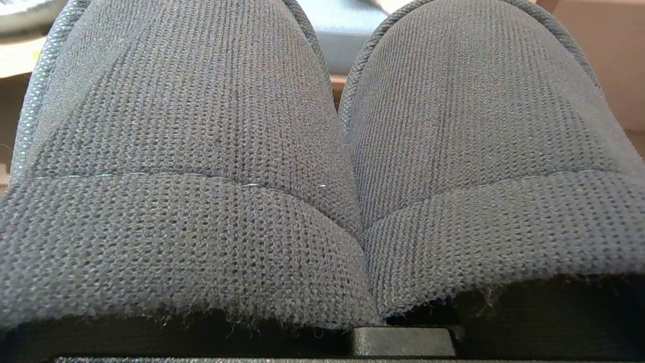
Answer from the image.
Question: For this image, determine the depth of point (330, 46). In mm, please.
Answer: 593 millimeters

